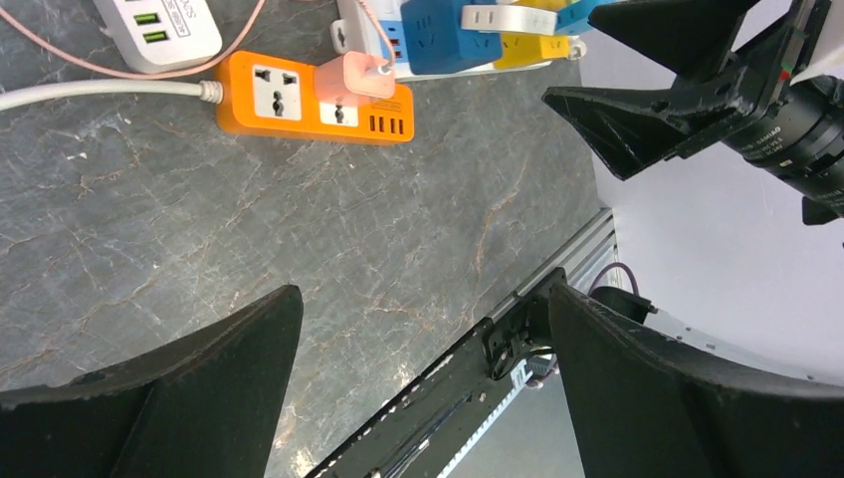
the orange socket strip lateral side: Left.
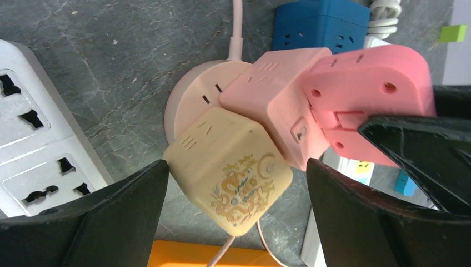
the white power strip seen at column 53, row 171 lateral side: Left.
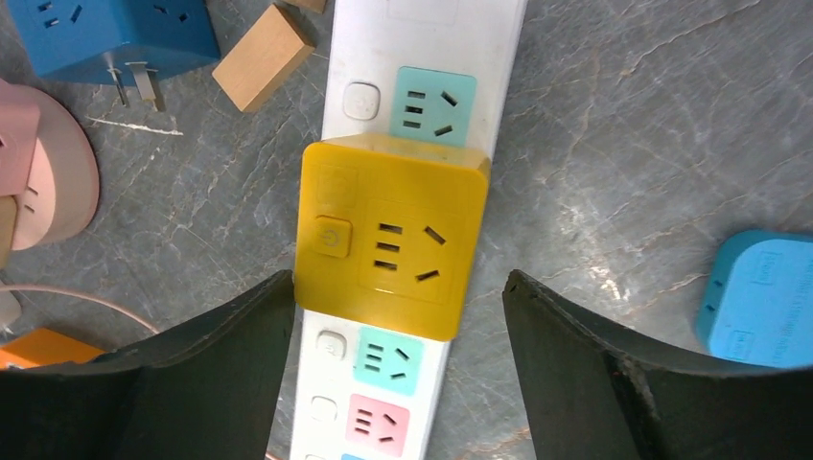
the blue plug adapter seen at column 123, row 43 lateral side: Left.
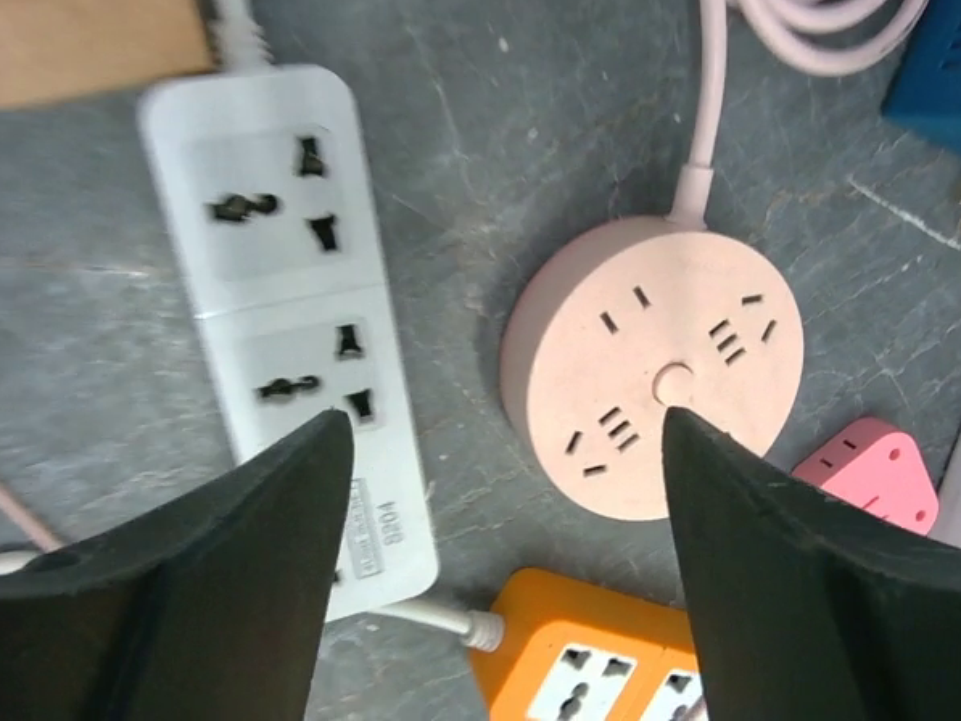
the white power strip seen at column 253, row 129 lateral side: Left.
